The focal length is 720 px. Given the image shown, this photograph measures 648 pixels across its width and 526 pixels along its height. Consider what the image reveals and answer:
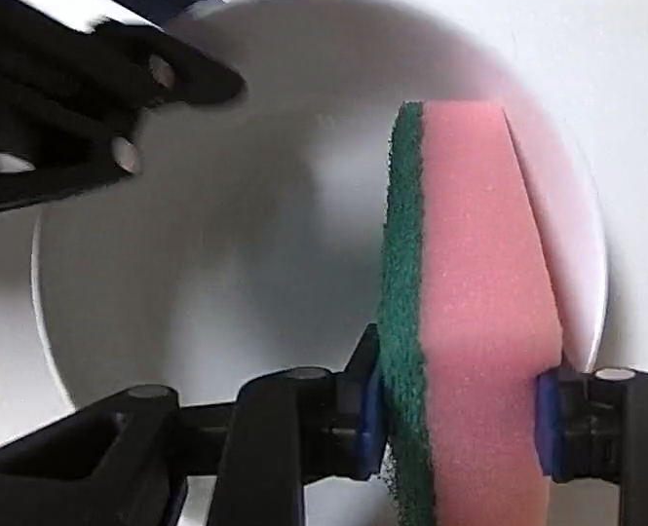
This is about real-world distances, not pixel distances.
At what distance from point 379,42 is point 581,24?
4.27 inches

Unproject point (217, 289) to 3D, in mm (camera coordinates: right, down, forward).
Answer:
(-37, 10, 255)

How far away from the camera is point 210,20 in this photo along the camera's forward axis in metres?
0.201

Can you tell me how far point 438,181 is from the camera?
5.75 inches

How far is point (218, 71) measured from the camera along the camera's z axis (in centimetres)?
20.2

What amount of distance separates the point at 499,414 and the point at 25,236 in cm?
20.2

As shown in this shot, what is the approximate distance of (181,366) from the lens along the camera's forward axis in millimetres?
251

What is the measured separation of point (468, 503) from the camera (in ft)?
0.405

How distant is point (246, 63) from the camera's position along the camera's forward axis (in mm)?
222

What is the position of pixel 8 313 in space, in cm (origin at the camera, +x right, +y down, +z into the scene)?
(-11.9, 2.1, 25.5)

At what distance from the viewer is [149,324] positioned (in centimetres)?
24.6

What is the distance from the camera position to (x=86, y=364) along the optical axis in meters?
0.221

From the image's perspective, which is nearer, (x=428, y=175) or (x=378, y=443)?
(x=378, y=443)

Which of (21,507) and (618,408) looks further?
(618,408)

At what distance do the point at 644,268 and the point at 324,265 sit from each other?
0.127 m

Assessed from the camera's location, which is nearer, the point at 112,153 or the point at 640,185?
the point at 112,153

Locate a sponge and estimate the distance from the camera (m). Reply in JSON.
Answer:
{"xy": [472, 308], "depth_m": 0.117}
